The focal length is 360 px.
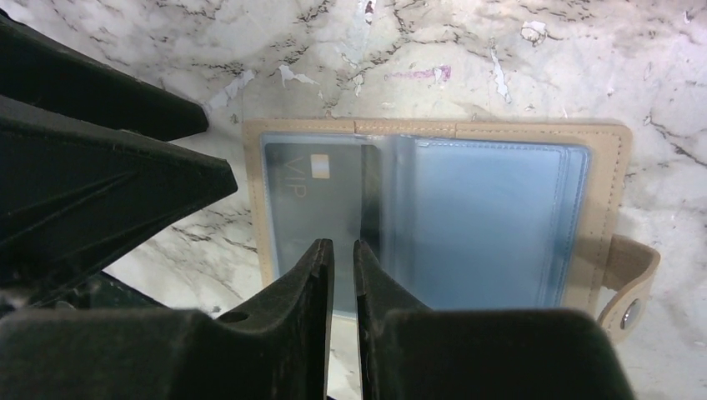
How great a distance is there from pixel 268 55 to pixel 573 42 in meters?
0.12

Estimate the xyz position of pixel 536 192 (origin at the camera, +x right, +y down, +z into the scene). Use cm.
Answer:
(6.7, -0.3, 13.4)

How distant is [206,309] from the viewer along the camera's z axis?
0.773 ft

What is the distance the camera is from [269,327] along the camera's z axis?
0.06 m

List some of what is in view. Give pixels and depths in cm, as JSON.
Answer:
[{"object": "grey VIP card", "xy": [317, 200], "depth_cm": 17.2}, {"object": "holder", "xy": [493, 224], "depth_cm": 14.1}]

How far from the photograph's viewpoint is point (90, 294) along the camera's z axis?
0.917 feet

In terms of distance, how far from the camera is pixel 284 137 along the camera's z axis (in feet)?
0.57

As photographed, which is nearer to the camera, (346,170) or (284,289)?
(284,289)

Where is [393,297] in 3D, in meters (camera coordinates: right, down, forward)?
(0.009, 0.022, 0.085)

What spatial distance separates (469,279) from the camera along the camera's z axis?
151 mm

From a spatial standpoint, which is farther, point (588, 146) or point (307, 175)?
point (307, 175)

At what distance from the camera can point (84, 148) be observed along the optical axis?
0.357 ft

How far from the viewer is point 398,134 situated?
0.500 ft

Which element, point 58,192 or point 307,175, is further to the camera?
point 307,175

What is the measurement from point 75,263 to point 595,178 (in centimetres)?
18.5

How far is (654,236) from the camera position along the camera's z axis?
131mm

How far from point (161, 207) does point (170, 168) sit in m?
0.02

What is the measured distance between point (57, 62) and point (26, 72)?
1.1 cm
